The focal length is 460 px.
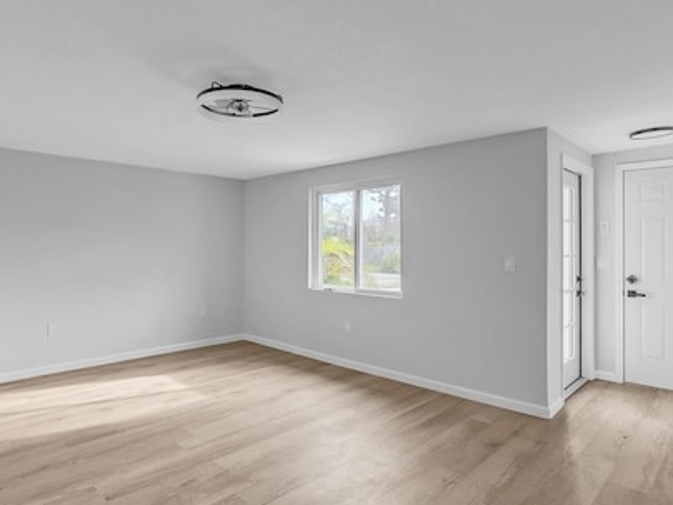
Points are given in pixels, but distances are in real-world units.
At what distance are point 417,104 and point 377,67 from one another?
0.70 meters

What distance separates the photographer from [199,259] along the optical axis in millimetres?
5973

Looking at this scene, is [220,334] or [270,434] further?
[220,334]

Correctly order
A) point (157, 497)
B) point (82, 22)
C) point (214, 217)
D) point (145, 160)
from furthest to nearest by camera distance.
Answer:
1. point (214, 217)
2. point (145, 160)
3. point (157, 497)
4. point (82, 22)

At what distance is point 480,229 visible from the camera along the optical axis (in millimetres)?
4097

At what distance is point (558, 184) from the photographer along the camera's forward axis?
3879 millimetres

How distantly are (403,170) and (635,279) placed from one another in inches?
96.3

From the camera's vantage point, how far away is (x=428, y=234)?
4.47m

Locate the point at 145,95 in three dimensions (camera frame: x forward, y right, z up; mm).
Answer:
(2864, -1225, 1000)

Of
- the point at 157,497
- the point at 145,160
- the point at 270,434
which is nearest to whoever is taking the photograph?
the point at 157,497

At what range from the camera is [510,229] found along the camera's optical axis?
12.8 feet

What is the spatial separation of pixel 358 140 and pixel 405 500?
287 cm

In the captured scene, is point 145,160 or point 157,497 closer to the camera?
point 157,497

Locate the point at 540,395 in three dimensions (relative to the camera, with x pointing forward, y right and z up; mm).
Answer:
(3713, 1603, -1136)

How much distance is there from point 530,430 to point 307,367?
2.43 metres

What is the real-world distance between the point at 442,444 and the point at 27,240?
4.34 metres

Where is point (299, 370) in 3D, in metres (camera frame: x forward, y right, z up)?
(4.96, -0.42, -1.29)

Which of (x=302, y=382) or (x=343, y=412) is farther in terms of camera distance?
(x=302, y=382)

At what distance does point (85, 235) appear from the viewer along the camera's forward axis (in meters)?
4.92

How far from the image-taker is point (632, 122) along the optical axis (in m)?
3.56

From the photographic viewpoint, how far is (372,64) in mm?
2435

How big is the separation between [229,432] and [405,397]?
1.65m

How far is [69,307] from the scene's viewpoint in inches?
189
